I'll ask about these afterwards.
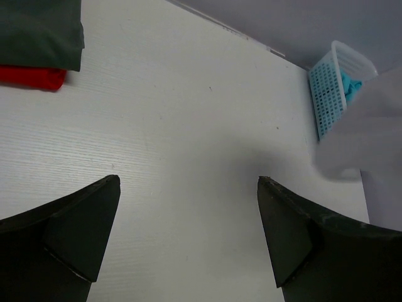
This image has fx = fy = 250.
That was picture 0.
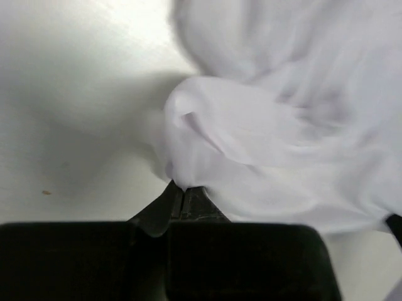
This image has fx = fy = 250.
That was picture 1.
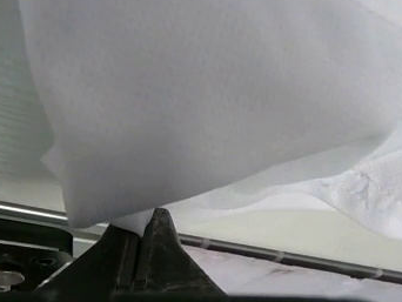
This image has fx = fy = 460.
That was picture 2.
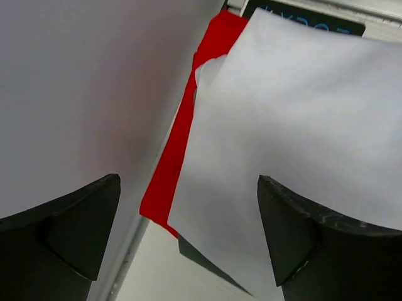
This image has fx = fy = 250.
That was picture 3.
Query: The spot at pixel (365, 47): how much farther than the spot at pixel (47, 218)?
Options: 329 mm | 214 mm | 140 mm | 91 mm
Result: 91 mm
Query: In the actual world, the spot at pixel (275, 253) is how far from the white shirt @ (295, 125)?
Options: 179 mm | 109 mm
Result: 109 mm
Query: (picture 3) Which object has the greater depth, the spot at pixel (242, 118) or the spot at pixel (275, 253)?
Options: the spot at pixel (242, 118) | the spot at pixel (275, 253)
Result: the spot at pixel (242, 118)
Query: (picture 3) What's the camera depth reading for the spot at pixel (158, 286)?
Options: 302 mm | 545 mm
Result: 302 mm
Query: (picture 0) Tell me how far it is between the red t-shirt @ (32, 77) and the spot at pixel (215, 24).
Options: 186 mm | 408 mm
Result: 408 mm
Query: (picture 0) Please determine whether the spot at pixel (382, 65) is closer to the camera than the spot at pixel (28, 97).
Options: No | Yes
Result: No
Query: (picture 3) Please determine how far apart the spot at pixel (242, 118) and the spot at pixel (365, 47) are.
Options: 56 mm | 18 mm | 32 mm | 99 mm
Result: 99 mm
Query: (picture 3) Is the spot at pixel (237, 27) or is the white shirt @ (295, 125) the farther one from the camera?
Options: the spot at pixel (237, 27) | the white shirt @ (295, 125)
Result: the spot at pixel (237, 27)
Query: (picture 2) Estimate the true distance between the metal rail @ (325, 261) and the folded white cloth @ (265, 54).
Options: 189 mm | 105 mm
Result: 189 mm
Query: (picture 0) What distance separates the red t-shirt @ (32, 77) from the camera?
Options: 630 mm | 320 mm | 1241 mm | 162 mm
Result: 320 mm
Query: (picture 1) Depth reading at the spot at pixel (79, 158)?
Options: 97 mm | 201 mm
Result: 201 mm
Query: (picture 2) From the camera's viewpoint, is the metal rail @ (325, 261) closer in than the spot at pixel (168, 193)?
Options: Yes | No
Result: No
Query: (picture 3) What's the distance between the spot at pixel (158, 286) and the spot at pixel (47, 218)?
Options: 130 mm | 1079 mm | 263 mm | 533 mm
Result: 263 mm
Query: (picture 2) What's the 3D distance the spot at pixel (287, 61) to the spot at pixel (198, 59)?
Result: 23 mm
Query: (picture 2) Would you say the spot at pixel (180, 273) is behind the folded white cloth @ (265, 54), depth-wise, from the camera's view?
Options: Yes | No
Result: No
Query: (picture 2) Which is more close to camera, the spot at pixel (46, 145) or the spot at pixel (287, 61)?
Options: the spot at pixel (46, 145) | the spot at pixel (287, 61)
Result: the spot at pixel (287, 61)
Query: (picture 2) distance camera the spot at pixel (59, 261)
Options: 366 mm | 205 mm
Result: 205 mm
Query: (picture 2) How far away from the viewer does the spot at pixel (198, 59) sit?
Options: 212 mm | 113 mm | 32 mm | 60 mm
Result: 113 mm
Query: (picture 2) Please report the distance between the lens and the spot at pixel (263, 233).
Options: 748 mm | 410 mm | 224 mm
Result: 224 mm
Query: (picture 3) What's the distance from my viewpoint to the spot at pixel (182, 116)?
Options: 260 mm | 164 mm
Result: 260 mm
